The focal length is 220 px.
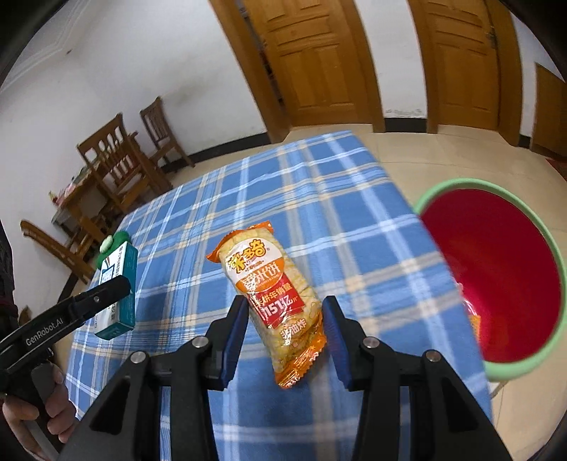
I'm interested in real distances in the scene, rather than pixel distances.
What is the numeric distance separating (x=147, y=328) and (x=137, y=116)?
2693mm

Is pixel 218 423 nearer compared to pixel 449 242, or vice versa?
pixel 218 423

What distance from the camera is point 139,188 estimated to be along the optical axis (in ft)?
4.151

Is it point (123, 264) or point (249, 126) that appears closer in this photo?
point (123, 264)

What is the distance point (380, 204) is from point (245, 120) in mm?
1878

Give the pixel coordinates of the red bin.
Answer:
(496, 270)

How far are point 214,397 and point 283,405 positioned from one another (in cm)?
5.6

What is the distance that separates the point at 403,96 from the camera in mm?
1118

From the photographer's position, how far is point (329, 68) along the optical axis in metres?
1.301

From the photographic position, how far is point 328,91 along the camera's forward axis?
4.886ft

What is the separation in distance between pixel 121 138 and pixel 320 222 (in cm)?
165.7

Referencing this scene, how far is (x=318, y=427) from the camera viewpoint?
0.101 meters

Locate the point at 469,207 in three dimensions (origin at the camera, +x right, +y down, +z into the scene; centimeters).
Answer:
(26.1, -5.5, 22.2)

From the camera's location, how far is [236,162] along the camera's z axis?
0.384m

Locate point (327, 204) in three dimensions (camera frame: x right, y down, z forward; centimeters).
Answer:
(4.6, -4.5, 22.7)

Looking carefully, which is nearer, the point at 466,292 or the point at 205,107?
the point at 466,292

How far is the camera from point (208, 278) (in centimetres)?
21.6

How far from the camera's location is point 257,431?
0.108 metres

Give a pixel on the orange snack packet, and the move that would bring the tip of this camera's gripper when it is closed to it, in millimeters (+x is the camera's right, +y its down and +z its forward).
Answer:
(273, 294), offset (-7, -10, -11)
